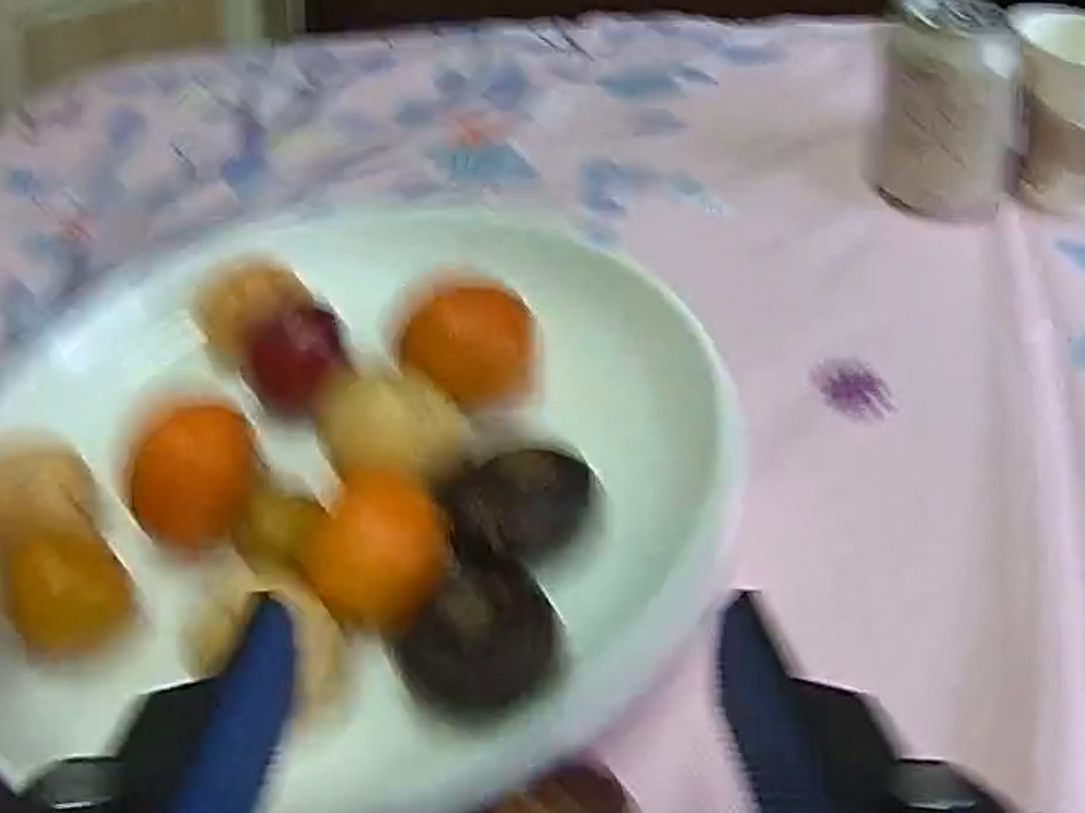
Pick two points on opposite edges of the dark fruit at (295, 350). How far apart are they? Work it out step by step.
Actual size ≈ 3.7 cm
Opposite edges: (259, 396), (329, 309)
Apparent size = √((329 − 259)² + (396 − 309)²) = 112 px
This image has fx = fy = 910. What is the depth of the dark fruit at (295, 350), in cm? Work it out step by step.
Depth = focal length × actual size ÷ apparent size = 910 × 3.7 ÷ 112 = 30.1 cm
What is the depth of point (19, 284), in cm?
41.7
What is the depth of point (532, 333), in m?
0.28
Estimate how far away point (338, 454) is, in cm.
25.3
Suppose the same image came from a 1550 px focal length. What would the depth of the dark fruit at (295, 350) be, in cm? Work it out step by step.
Depth = focal length × actual size ÷ apparent size = 1550 × 3.7 ÷ 112 = 51.2 cm
